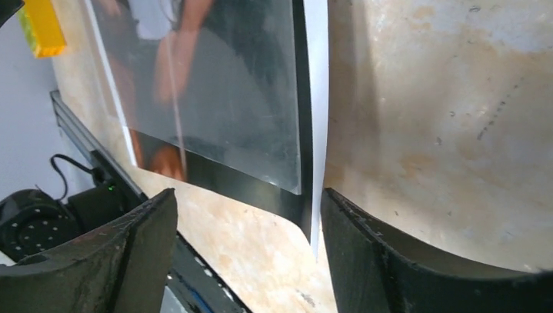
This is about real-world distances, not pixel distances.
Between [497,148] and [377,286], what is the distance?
0.227ft

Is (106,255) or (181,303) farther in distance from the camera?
(181,303)

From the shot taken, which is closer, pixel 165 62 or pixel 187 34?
pixel 187 34

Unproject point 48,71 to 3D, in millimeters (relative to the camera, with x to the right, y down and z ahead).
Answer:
(-421, -158, 582)

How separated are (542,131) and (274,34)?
112 millimetres

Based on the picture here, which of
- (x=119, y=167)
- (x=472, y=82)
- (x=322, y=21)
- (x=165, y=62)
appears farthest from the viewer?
(x=119, y=167)

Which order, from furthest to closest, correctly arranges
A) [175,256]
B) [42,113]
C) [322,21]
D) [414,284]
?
[42,113] → [175,256] → [322,21] → [414,284]

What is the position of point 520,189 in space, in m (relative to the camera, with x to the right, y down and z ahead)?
(0.082, 0.011, 0.116)

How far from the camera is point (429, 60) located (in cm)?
12.1

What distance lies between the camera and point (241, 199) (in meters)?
0.238

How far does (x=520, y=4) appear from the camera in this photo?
0.325ft

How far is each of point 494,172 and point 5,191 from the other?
2.606 ft

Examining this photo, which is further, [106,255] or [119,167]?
[119,167]

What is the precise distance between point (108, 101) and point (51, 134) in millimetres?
371

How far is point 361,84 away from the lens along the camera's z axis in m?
0.144

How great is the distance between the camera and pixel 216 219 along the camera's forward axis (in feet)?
0.942

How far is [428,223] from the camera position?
145 mm

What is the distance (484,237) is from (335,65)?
0.090 m

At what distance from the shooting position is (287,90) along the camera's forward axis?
0.167 metres

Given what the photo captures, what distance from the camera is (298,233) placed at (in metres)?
0.213

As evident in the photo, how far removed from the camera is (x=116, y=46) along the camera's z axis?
0.304m

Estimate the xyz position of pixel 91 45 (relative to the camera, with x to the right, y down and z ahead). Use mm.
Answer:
(-208, -125, 357)

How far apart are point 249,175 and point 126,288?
0.438 ft
